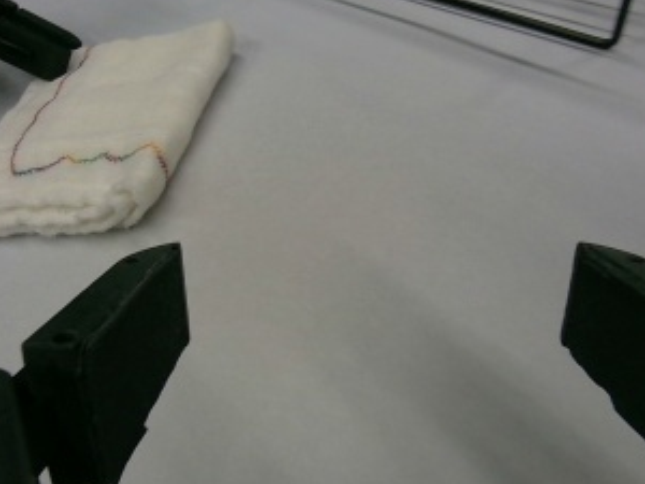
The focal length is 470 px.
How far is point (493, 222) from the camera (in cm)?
17.3
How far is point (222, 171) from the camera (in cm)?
22.2
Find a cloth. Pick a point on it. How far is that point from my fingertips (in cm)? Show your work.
Where the fingertips would meet: pixel (369, 261), depth: about 11.2 cm
Cloth: pixel (65, 173), depth: about 22.3 cm
Forward = object depth - fingertip depth = 22.3 - 11.2 = 11.1 cm
Right of the fingertips: about -13.7 cm
Down from the fingertips: about -3.6 cm
Distance = sqrt(forward^2 + right^2 + down^2) = sqrt(11.1^2 + (-13.7)^2 + (-3.6)^2) = 18.0 cm
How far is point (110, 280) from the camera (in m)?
0.079
